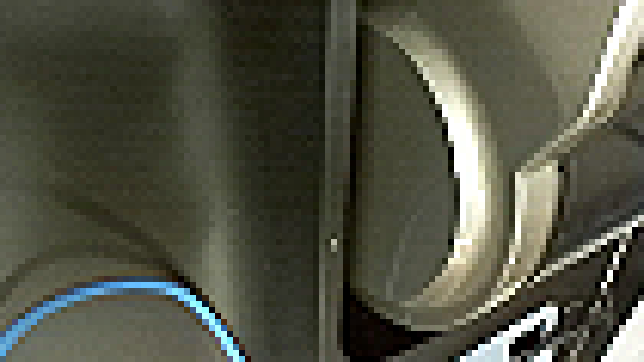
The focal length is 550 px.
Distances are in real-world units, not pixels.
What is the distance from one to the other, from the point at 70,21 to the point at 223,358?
0.472 feet

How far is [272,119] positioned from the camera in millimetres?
192

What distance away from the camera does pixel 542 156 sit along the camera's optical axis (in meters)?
0.15

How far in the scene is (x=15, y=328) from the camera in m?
0.15

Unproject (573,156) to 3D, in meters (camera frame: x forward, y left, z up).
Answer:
(0.161, -0.075, 0.007)

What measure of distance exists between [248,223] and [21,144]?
0.08m

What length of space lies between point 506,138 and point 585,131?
0.067ft

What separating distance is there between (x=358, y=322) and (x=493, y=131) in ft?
0.42

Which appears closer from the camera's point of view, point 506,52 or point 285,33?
point 506,52

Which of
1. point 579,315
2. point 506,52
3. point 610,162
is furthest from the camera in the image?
point 579,315

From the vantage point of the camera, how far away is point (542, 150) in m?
0.15

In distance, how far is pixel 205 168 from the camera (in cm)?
20.5

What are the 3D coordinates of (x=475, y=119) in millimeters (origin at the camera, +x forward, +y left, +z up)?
(157, -44, 18)

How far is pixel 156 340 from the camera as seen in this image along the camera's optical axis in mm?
211

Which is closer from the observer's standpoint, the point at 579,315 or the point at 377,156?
the point at 377,156

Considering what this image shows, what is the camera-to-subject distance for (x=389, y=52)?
0.17 metres

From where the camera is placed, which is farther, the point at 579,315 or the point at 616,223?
the point at 579,315

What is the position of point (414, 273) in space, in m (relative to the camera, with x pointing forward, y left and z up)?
(0.186, -0.032, -0.031)

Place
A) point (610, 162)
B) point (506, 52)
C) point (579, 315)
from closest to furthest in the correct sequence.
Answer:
point (506, 52) → point (610, 162) → point (579, 315)

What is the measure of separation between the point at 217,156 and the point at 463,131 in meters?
0.09

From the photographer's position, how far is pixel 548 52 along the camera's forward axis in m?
0.14

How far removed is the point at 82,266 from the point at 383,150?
0.361ft

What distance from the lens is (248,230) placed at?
21.4cm
